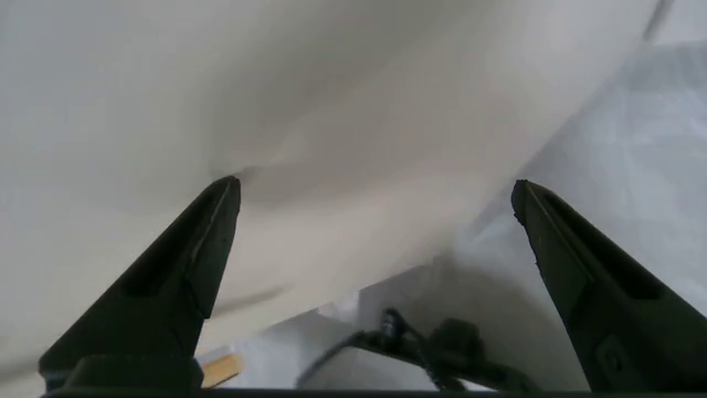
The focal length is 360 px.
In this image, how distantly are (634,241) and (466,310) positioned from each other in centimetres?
28.4

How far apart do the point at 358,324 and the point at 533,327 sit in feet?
1.13

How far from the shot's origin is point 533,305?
600 mm

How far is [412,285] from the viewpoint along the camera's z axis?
0.72 meters

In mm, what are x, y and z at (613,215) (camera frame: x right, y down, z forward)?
(404, 25, 554)

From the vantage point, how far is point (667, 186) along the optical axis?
0.52m

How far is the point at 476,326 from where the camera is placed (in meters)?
0.64

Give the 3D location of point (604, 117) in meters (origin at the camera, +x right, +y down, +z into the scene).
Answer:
(0.397, -0.127, 0.563)

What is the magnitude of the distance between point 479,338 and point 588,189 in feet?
1.01

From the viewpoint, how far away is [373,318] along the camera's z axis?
2.498ft

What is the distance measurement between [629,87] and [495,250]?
32.3 centimetres

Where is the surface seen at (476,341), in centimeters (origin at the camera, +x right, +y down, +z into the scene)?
(21.1, 24.1, 61.0)

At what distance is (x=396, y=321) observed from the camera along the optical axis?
52.4 cm

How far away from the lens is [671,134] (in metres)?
0.52

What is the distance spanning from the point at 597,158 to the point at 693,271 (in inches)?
7.93

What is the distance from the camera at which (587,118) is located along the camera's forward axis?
1.886 feet

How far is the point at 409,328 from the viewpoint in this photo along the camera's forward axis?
1.749 ft

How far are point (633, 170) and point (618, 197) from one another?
4.4 centimetres
